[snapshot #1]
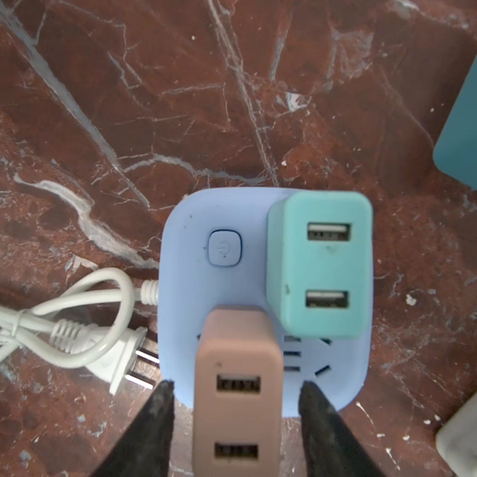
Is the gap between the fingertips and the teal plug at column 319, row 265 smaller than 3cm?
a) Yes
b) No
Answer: b
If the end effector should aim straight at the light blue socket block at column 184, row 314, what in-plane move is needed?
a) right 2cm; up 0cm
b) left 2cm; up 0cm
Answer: b
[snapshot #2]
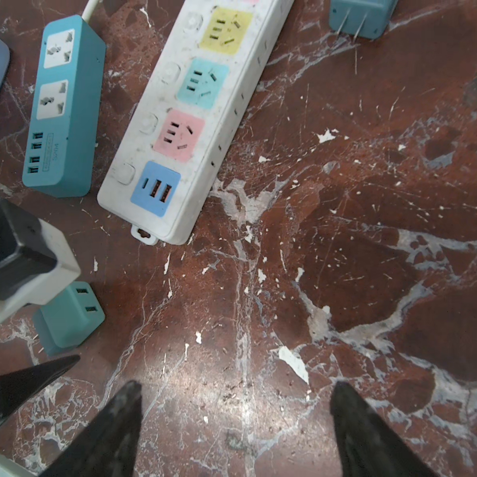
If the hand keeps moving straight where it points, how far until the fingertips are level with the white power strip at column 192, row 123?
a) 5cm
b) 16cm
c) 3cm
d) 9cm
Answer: b
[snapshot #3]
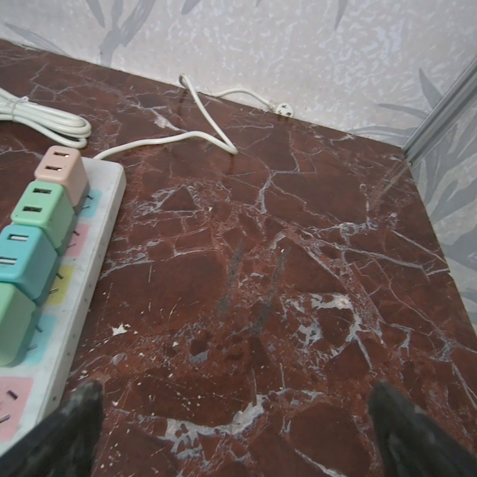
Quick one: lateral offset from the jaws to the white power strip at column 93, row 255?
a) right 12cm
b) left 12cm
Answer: b
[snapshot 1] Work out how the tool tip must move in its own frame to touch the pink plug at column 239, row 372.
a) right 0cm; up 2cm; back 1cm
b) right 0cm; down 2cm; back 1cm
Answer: a
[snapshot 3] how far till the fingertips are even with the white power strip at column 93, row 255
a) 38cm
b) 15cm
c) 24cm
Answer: b
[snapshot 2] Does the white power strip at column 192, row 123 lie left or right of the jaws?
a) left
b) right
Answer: a
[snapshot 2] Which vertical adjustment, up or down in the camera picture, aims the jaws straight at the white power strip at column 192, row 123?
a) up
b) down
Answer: a
